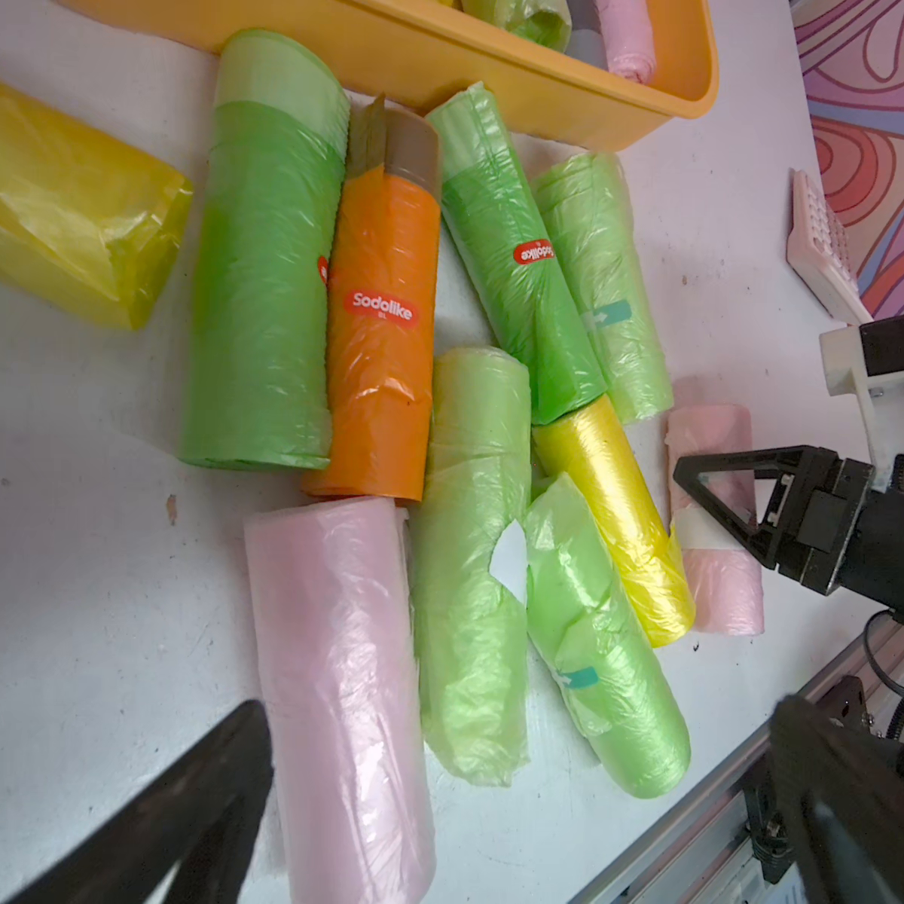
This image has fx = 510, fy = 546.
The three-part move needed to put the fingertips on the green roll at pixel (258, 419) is 8.1 centimetres left, 2.2 centimetres up and 8.5 centimetres forward.
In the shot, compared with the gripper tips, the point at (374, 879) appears lower.
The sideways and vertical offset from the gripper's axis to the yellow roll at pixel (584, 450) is 3.5 centimetres right and 2.8 centimetres down.
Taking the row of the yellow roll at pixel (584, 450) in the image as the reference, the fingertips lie below it.
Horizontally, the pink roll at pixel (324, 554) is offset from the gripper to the left.
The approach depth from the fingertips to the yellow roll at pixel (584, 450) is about 16.1 centimetres.
